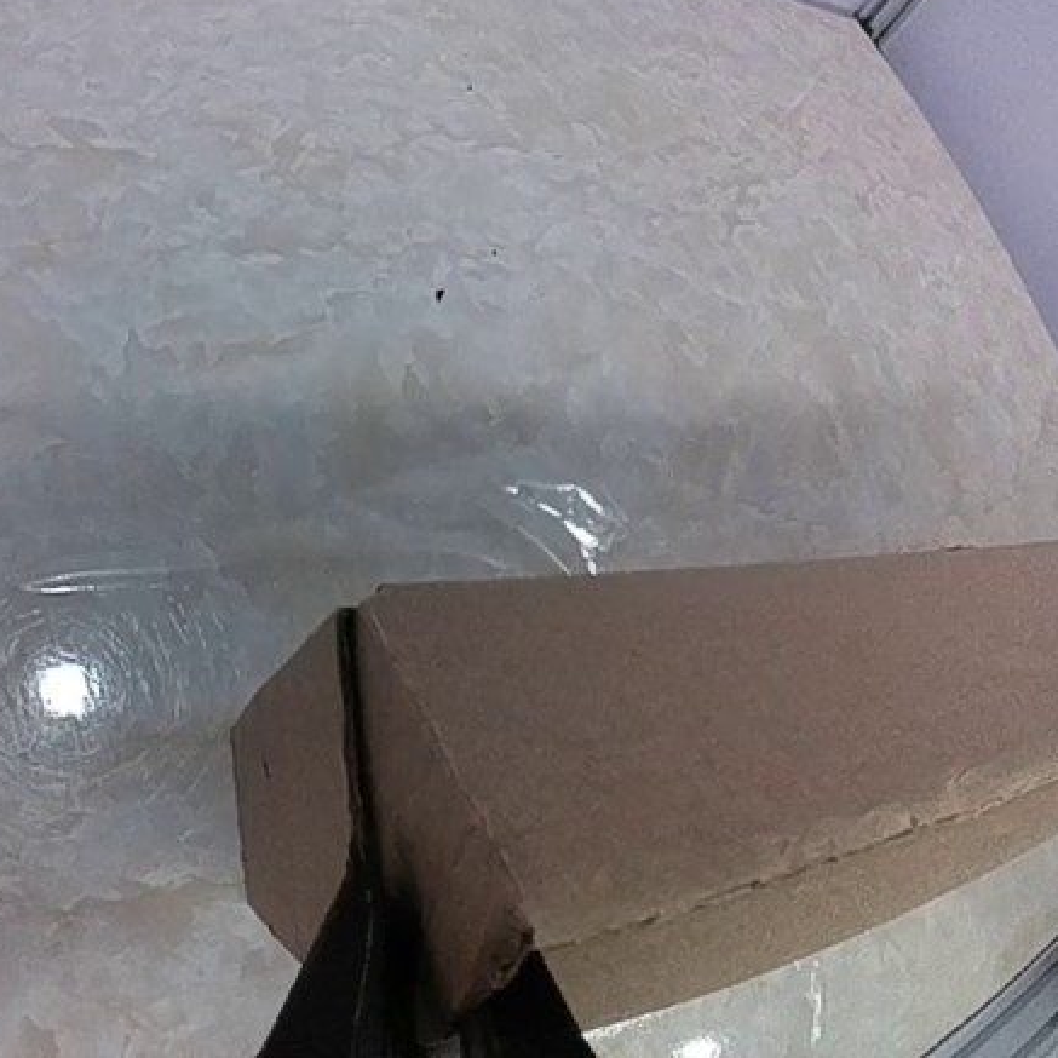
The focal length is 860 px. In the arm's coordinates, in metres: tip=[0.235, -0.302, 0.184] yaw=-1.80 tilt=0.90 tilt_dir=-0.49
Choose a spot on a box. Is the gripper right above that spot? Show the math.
Box: at (676, 780)
Going straight down, the gripper lands at: (422, 902)
Error right in the picture ≈ 0.020 m
Error up in the picture ≈ 0.013 m
Picture right, in the arm's axes = (cos(yaw), sin(yaw)) = (cos(-1.80), sin(-1.80)) = (-0.227, -0.974)
Picture up, in the arm's axes = (-sin(yaw), cos(yaw)) = (0.974, -0.227)
Move = error right * picture right + error up * picture up = 0.020 * (-0.227, -0.974) + 0.013 * (0.974, -0.227) = (0.008, -0.022) m
Target = tip + move = (0.235, -0.302) + (0.008, -0.022) = (0.243, -0.324) m
Length of the move = sqrt(0.008^2 + (-0.022)^2) = 0.023 m
Lined up (within 0.02 m)? 0.023 >= 0.02, so no
